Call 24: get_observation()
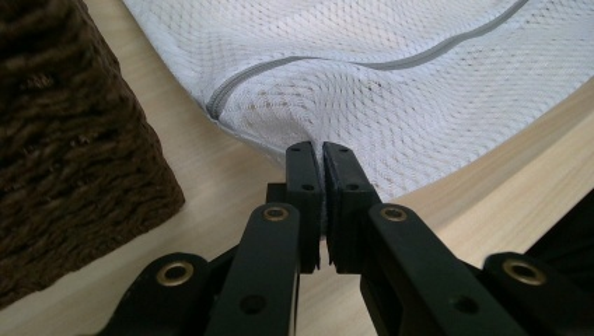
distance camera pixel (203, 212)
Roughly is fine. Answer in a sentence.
I'd estimate 155 millimetres.

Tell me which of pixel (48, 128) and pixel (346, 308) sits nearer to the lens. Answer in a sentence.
The closer one is pixel (48, 128).

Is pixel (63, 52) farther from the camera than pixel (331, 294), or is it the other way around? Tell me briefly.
Pixel (331, 294), by depth.

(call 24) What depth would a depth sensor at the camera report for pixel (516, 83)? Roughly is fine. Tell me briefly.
About 199 millimetres.

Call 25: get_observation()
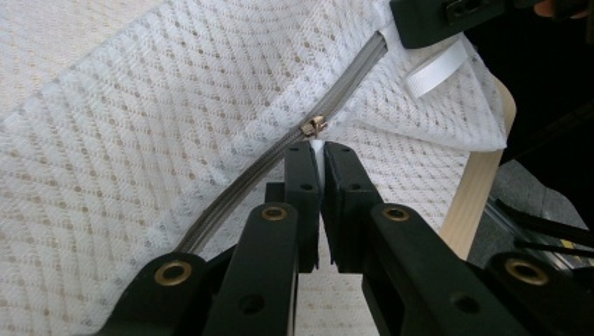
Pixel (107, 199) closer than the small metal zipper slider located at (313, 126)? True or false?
true

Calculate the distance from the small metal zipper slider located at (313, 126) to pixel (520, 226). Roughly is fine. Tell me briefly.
About 1285 millimetres.

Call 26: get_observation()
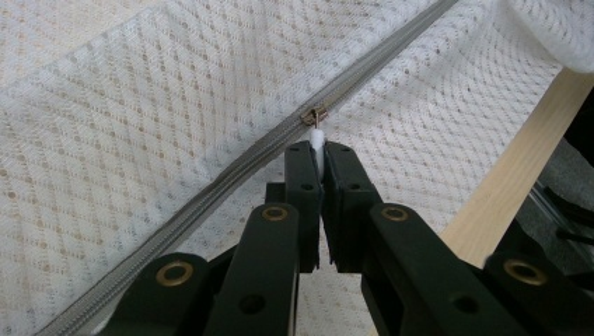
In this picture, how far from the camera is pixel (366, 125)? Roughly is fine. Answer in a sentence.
It's 160 millimetres away.

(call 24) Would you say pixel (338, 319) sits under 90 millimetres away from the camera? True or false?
false

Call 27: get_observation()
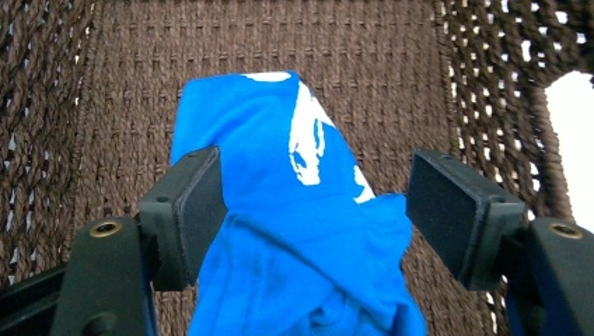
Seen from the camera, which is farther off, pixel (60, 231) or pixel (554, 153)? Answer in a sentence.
Pixel (60, 231) is deeper.

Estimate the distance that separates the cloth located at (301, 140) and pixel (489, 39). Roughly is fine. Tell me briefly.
Looks like 130 millimetres.

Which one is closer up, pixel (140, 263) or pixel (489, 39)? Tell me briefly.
Pixel (140, 263).

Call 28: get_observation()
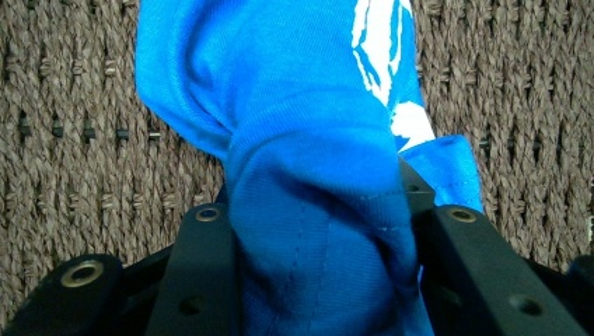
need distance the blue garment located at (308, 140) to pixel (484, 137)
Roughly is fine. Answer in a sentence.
It comes to 94 millimetres.

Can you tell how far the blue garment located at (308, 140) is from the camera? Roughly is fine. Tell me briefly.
Roughly 67 millimetres.

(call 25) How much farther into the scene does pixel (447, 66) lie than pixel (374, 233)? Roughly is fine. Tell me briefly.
About 116 millimetres further away.

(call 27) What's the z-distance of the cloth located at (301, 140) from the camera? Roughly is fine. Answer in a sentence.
Its depth is about 160 millimetres.

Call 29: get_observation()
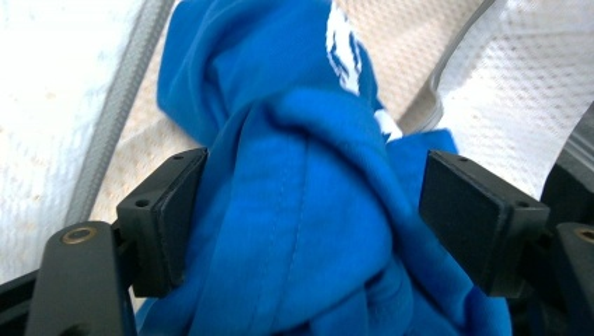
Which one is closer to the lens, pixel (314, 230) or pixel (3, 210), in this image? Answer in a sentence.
Pixel (314, 230) is nearer the lens.

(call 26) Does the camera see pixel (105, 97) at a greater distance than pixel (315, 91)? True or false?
false

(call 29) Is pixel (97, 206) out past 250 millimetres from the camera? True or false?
false

